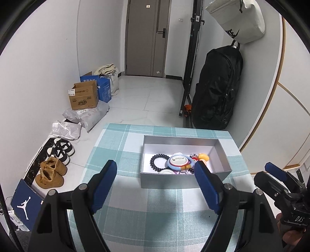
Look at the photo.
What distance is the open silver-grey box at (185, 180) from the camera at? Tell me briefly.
Its depth is about 20.1 centimeters.
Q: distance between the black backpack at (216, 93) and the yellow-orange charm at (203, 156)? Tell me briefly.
Around 31.5 centimeters, point to point.
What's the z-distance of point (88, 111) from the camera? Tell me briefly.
Its depth is about 94.8 centimeters.
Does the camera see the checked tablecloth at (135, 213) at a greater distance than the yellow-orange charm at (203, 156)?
Nope
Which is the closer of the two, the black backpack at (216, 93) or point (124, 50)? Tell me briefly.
the black backpack at (216, 93)
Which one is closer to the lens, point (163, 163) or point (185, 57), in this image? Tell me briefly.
Pretty sure it's point (163, 163).
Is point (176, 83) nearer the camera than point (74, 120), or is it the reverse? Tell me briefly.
Point (74, 120), I think.
